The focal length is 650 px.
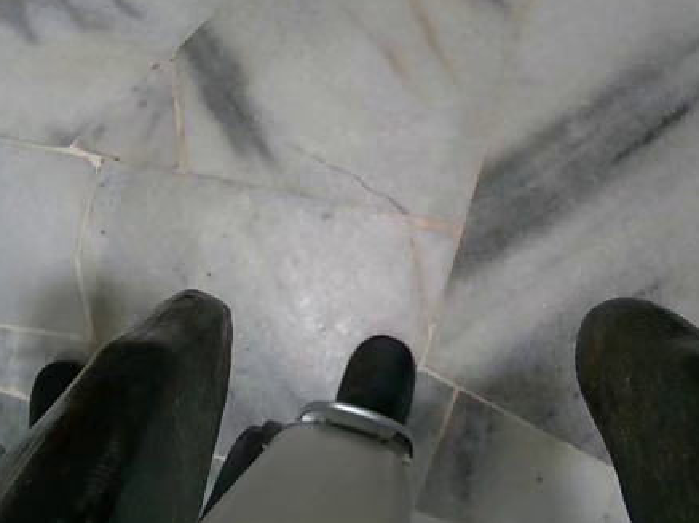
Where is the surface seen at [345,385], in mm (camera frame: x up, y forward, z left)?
(-120, 622, 4)

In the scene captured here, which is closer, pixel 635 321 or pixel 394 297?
pixel 635 321

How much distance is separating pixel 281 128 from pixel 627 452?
623mm

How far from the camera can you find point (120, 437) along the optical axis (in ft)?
0.20

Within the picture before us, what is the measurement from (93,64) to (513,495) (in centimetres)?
62.3

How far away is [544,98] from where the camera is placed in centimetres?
66.1

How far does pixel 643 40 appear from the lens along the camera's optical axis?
2.170 ft

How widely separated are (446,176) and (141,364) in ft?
2.00

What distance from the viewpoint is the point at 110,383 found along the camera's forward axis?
0.222 ft

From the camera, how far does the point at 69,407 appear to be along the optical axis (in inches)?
2.56

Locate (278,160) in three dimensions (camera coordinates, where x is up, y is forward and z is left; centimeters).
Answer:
(10.3, 67.5, 7.4)

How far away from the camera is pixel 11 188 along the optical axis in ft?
2.28

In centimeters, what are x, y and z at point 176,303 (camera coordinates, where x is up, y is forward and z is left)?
(-0.6, 9.4, 2.5)

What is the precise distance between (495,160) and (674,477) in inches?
23.91

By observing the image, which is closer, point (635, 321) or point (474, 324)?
point (635, 321)

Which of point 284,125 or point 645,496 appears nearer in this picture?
point 645,496

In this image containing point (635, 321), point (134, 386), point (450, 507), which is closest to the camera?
point (134, 386)

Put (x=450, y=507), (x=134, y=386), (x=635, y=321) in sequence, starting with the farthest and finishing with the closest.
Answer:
(x=450, y=507) → (x=635, y=321) → (x=134, y=386)

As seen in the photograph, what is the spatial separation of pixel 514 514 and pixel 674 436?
2.003ft

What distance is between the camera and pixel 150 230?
2.220 ft

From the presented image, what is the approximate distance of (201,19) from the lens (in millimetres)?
699

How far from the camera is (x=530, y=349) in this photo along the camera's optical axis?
0.64 metres

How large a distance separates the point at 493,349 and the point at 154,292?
349 millimetres
